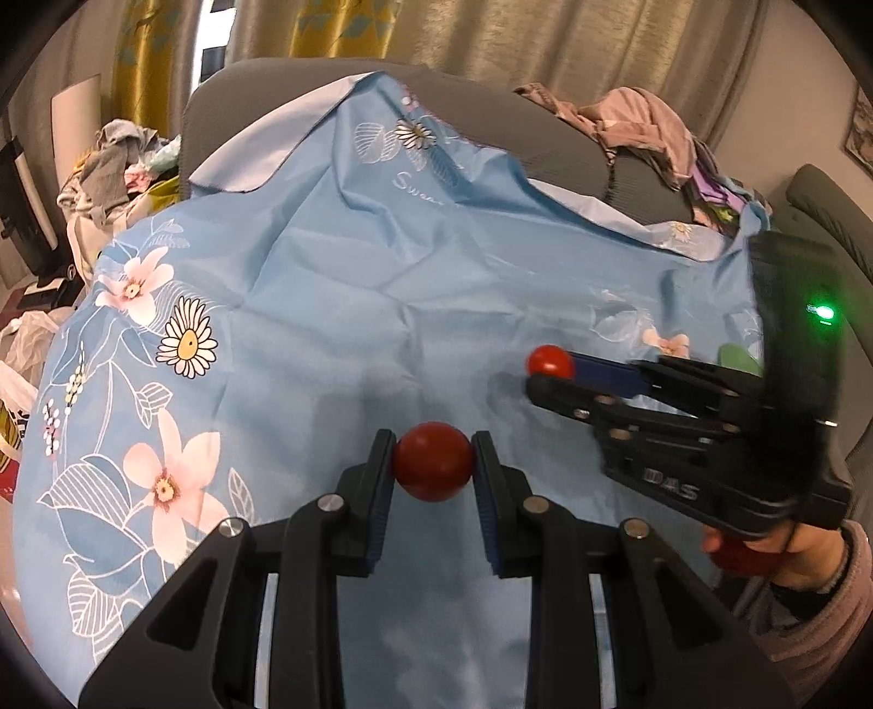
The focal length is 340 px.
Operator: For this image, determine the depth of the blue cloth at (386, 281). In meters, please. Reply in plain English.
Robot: The blue cloth at (386, 281) has a depth from the camera of 0.289 m.
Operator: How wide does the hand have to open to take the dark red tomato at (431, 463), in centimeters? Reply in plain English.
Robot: The real-world width of the dark red tomato at (431, 463) is close to 2.7 cm.
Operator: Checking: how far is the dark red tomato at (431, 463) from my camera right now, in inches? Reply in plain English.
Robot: Seen from the camera, the dark red tomato at (431, 463) lies at a depth of 4.0 in.
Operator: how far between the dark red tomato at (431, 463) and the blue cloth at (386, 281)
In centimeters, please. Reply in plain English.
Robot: Going straight from the dark red tomato at (431, 463) to the blue cloth at (386, 281) covers 21.7 cm.
